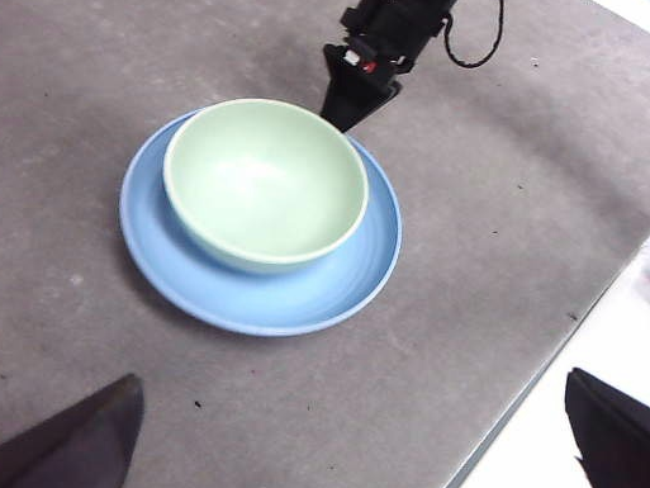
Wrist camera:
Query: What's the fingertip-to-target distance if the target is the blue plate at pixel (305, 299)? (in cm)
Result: 31.5
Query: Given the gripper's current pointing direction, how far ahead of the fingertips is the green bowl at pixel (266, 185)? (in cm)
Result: 35.7
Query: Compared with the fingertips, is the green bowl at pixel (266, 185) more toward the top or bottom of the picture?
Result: top
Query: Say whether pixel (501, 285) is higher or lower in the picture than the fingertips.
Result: higher
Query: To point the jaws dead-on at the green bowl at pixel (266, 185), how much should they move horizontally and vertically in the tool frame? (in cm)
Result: 7.5 to the left; 4.6 down
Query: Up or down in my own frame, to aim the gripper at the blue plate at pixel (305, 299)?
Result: down
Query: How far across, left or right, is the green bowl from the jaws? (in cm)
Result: 7.5 to the left
